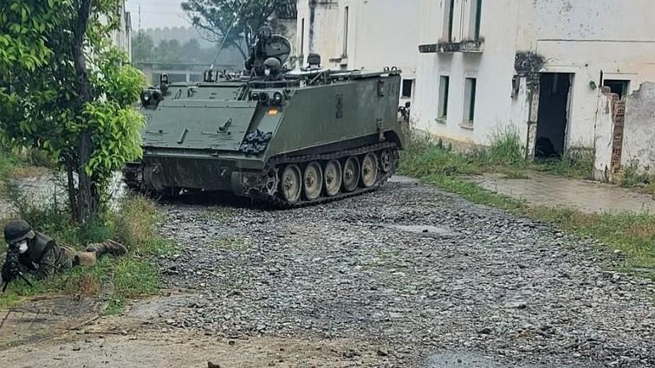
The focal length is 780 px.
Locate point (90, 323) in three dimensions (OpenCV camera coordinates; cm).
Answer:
(-178, 105, 583)

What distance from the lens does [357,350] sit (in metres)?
5.39

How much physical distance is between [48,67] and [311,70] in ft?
23.2

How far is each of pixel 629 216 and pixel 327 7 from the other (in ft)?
85.1

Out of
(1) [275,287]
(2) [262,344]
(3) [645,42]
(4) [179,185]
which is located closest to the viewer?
(2) [262,344]

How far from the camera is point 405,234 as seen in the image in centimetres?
965

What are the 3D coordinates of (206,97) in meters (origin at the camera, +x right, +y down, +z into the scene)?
(-1.91, -1.37, 12.19)

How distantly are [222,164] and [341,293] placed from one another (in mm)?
4753

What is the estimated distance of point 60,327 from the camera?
5.71 metres

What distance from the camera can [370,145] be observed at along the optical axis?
13.8 meters

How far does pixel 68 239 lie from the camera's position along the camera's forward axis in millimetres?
7900

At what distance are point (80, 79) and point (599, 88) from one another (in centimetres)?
1216

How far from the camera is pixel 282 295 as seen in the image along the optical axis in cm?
672

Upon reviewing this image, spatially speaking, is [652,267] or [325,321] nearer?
[325,321]

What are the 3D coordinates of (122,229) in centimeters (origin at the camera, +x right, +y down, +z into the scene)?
(-219, 49, 830)

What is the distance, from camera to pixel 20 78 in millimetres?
7579

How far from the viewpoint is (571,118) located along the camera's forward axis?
16712mm

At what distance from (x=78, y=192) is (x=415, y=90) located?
16221 mm

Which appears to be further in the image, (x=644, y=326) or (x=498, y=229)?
(x=498, y=229)

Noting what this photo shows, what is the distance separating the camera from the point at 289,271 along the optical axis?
7.59m

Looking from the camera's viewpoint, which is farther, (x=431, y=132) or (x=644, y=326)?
(x=431, y=132)

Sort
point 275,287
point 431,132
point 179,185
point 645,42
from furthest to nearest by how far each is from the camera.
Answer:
point 431,132 > point 645,42 > point 179,185 > point 275,287

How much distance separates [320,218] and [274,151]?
117 cm
